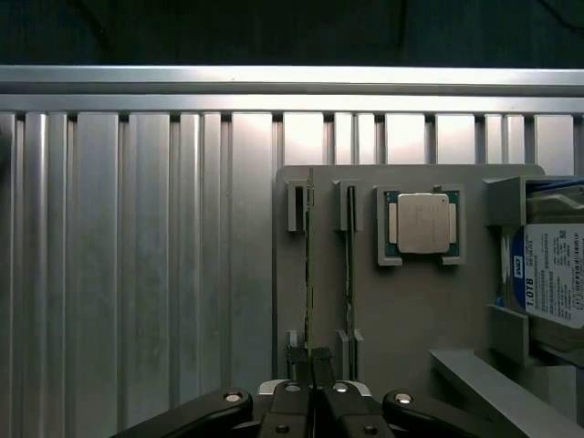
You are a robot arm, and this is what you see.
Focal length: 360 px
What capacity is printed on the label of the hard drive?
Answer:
1.0TB
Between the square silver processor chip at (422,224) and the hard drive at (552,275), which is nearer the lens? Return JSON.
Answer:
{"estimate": "hard drive"}
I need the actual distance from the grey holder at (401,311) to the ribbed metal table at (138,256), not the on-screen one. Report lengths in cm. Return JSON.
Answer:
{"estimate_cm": 20}
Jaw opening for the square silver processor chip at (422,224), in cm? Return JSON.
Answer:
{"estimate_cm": 4}
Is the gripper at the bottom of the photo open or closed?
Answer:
Closed, or nearly so
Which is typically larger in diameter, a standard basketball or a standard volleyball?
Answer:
A basketball
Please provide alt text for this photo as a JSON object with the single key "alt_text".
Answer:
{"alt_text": "View from above of a robotic gripper over a grey fixture holding computer components, set on a ribbed metal surface."}
